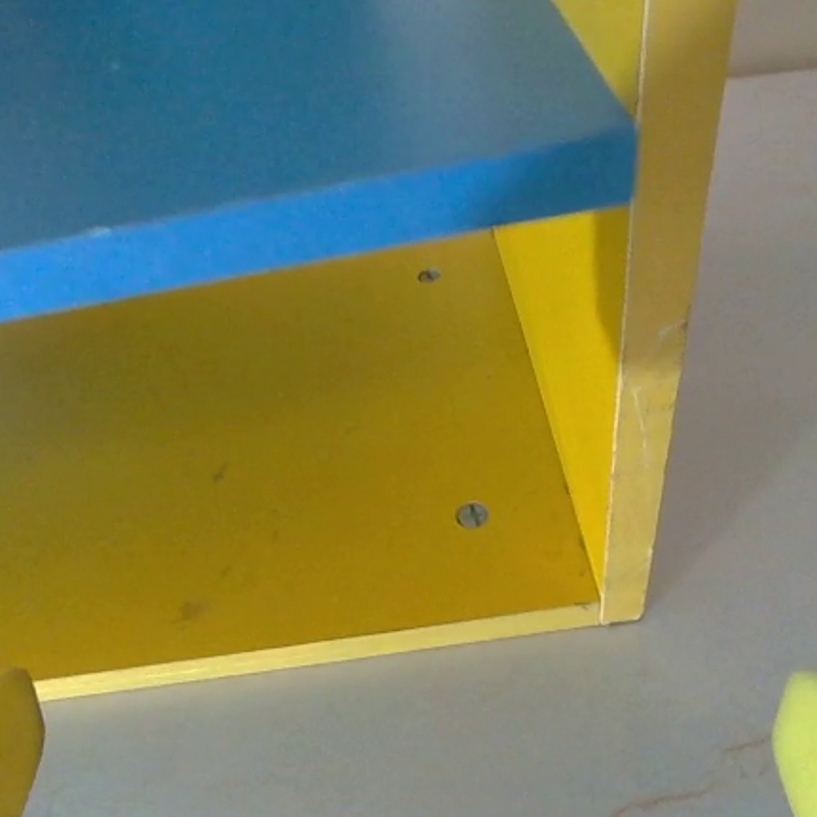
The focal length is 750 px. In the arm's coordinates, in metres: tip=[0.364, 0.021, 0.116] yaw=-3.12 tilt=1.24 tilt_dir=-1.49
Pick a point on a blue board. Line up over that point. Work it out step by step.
Blue board: at (14, 150)
Spot straight below the gripper: below the image
Offset right in the image ~ -0.065 m
Offset up in the image ~ 0.089 m
Image right, in the arm's axes = (cos(yaw), sin(yaw)) = (cos(-3.12), sin(-3.12)) = (-1.000, -0.022)
Image up, in the arm's axes = (-sin(yaw), cos(yaw)) = (0.022, -1.000)
Move = offset right * image right + offset up * image up = -0.065 * (-1.000, -0.022) + 0.089 * (0.022, -1.000) = (0.067, -0.088) m
Goal = tip + move = (0.364, 0.021) + (0.067, -0.088) = (0.431, -0.067) m
Length of the move = sqrt(0.067**2 + (-0.088)**2) = 0.111 m
Lined up before moving (within 0.02 m)? 0.111 >= 0.02, so no
